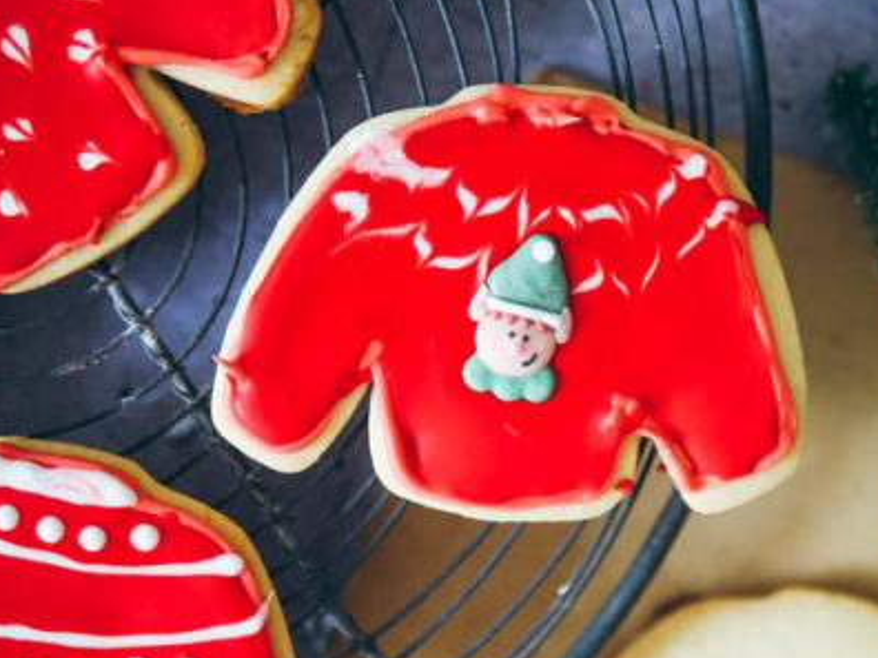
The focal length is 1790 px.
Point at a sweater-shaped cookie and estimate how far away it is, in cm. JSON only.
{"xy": [522, 313], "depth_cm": 25.1}
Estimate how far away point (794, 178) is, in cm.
31.2
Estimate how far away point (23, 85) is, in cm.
25.1
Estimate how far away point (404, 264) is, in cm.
25.6
